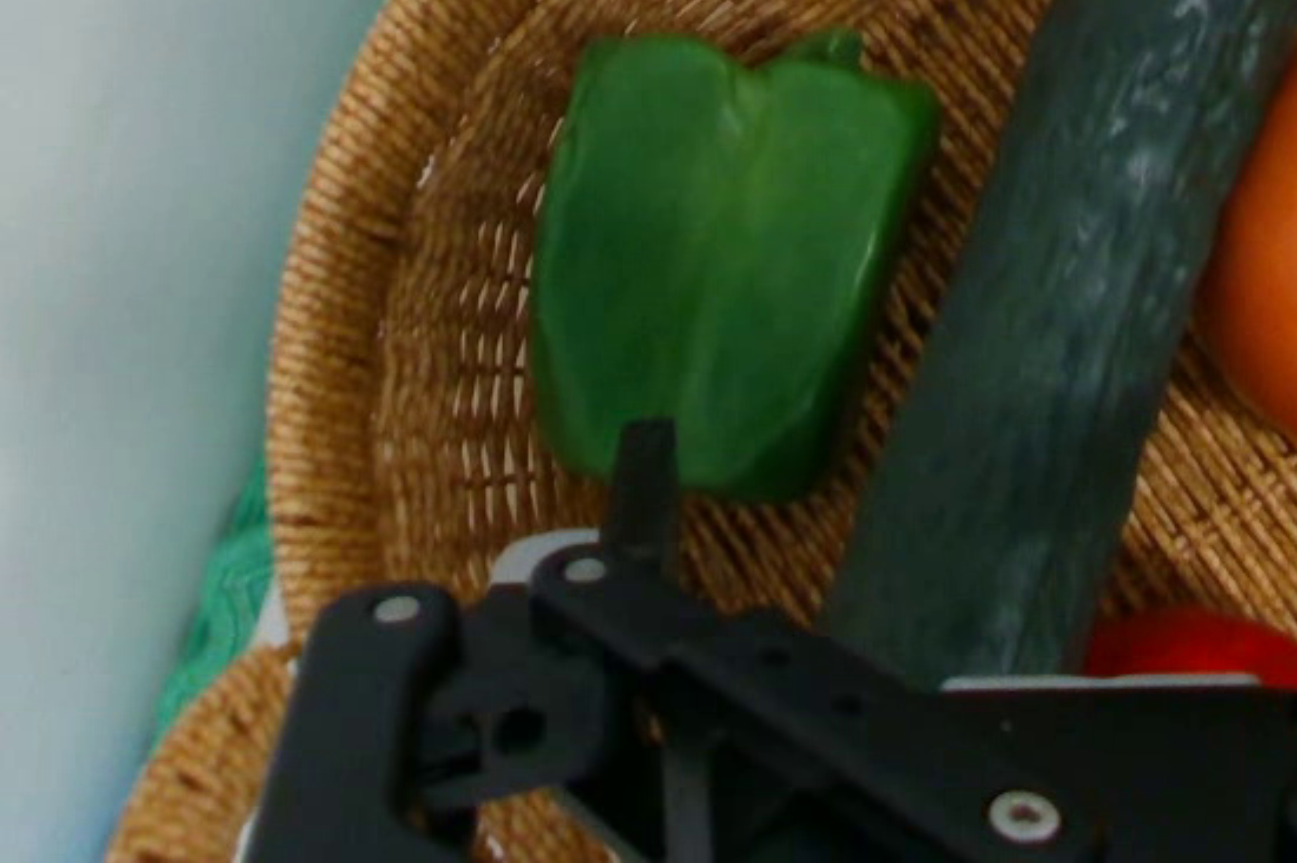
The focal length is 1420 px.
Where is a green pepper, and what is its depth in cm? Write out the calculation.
Location: (725, 213)
Opposite edges: (545, 201), (878, 299)
Span in the image = sqrt((878 - 545)^2 + (299 - 201)^2) = 347 px
Physical span ≈ 5.5 cm
Distance = focal length * physical span / span in the image = 1420 * 5.5 / 347 = 22.5 cm
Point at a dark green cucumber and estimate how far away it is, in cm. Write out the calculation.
Location: (993, 510)
Opposite edges: (1001, 146), (1214, 225)
Span in the image = sqrt((1214 - 1001)^2 + (225 - 146)^2) = 227 px
Physical span ≈ 3.2 cm
Distance = focal length * physical span / span in the image = 1420 * 3.2 / 227 = 20.0 cm
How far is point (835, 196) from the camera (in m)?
0.221
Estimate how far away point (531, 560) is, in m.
0.144
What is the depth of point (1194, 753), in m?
0.112
